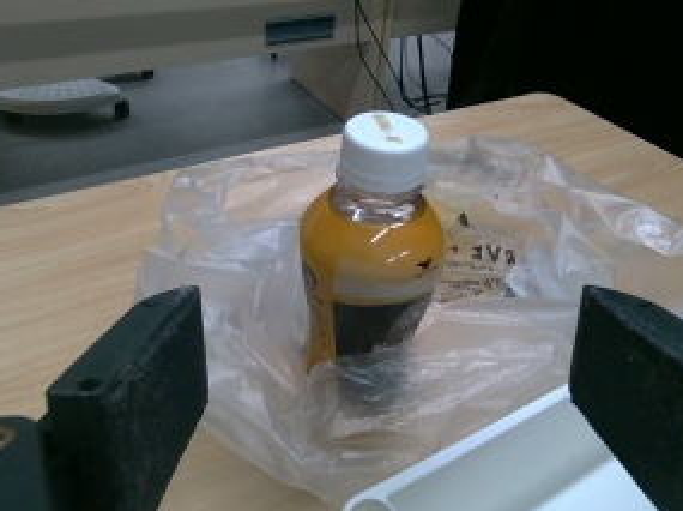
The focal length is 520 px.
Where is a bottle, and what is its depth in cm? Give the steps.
Pixel: (372, 241)
Edge pixels: (363, 114), (378, 344)
Span in pixels = sqrt((378 - 363)**2 + (344 - 114)**2) = 230 px
Physical span ~ 8.5 cm
Depth = focal length * physical span / span in pixels = 520 * 8.5 / 230 = 19.2 cm
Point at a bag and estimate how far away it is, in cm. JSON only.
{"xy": [547, 241], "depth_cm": 34.6}
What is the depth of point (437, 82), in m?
1.903
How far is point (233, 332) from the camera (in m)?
0.227
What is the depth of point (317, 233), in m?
0.192
